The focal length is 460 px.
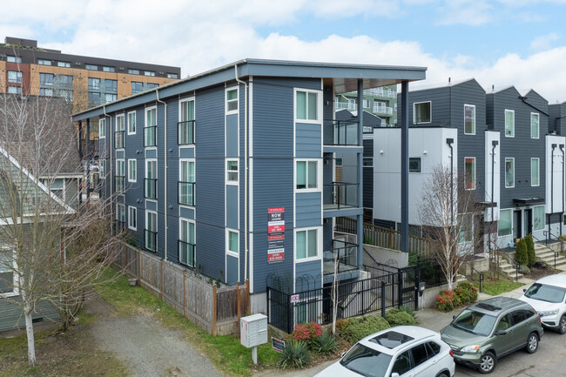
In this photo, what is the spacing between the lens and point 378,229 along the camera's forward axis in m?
22.9

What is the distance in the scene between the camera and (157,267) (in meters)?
18.5

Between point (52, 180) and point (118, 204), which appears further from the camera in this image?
point (118, 204)

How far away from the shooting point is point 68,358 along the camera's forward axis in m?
12.6

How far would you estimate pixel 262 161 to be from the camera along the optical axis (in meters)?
16.2

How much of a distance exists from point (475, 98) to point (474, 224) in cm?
735

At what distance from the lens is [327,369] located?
35.4 feet

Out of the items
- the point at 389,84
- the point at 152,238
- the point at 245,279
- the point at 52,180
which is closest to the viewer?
the point at 52,180

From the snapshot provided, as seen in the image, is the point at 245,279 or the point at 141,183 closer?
the point at 245,279

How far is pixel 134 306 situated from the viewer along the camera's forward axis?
57.6 feet

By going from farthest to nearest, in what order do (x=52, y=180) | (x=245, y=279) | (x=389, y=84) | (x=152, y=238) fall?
1. (x=152, y=238)
2. (x=389, y=84)
3. (x=245, y=279)
4. (x=52, y=180)

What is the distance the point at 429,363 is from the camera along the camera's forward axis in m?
10.8

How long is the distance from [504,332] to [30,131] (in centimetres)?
1884

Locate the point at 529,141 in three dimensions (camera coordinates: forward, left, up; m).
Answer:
(29.17, -15.79, 3.01)

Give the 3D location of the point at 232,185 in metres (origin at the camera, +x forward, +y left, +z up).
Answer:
(16.95, 1.86, 0.10)

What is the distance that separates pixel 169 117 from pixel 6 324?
10973 mm

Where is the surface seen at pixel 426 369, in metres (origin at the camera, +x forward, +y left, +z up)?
(10.62, -3.34, -4.22)

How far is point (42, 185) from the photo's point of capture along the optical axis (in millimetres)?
13508

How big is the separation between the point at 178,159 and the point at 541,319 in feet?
51.7

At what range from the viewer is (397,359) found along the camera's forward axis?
10281 mm

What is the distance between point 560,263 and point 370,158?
1264 centimetres

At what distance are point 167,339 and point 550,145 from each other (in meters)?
28.3
